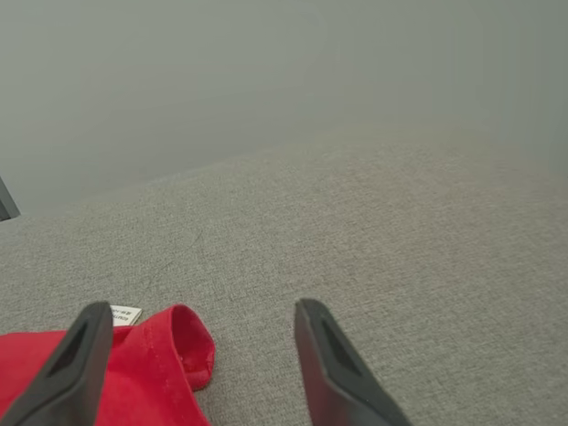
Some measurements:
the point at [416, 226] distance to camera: 27.9 centimeters
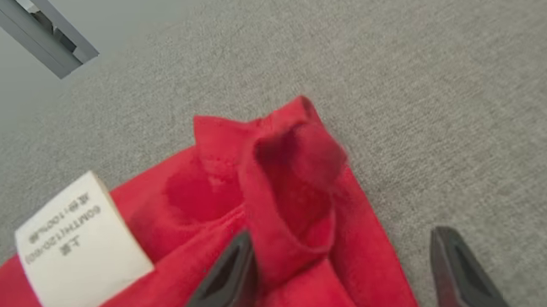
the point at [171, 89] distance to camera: 21.4 centimeters
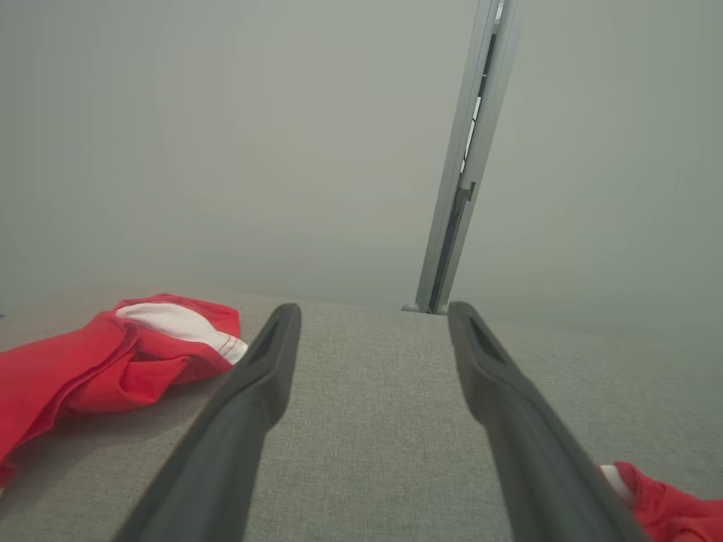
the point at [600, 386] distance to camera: 35.2 centimeters
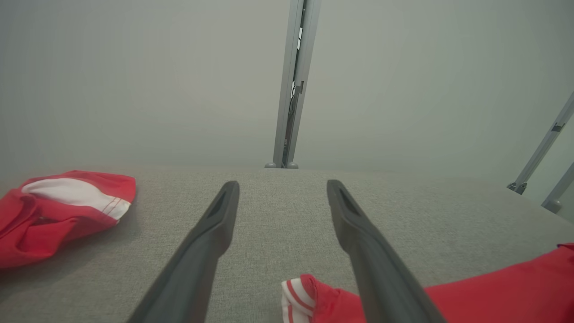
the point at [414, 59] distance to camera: 63.3 centimeters
